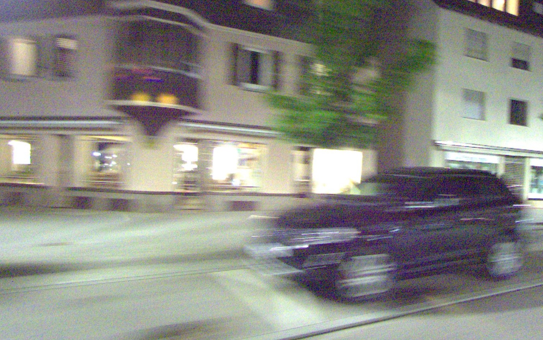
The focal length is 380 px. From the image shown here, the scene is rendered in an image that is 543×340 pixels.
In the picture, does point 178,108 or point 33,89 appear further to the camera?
point 33,89

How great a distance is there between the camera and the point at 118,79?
41.4ft

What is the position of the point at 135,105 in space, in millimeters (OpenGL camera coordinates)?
(-4396, 1992, -12596)

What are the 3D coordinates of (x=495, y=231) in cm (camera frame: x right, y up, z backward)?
(344, -91, -562)

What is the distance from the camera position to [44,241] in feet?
23.0

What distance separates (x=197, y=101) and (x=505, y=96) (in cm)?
1638

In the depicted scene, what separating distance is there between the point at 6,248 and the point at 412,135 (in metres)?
17.2

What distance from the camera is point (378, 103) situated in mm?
7602

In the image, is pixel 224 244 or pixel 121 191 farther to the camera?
pixel 121 191

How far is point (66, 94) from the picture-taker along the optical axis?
14093 millimetres

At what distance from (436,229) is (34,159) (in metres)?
14.7

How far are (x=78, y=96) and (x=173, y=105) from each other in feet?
12.6

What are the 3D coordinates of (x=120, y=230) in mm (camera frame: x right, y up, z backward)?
(-3253, -1264, -8357)

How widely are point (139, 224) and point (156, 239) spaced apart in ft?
6.55

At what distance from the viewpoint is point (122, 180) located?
13813 mm

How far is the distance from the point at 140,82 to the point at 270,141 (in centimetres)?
504

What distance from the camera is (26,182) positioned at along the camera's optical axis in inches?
575

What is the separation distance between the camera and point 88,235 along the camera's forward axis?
25.1 feet

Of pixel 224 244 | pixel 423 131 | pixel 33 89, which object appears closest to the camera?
pixel 224 244

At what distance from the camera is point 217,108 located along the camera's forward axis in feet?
45.6

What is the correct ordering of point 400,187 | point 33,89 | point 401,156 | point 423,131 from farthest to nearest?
point 401,156 → point 423,131 → point 33,89 → point 400,187

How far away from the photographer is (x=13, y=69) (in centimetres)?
1503

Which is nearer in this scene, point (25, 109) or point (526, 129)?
point (25, 109)
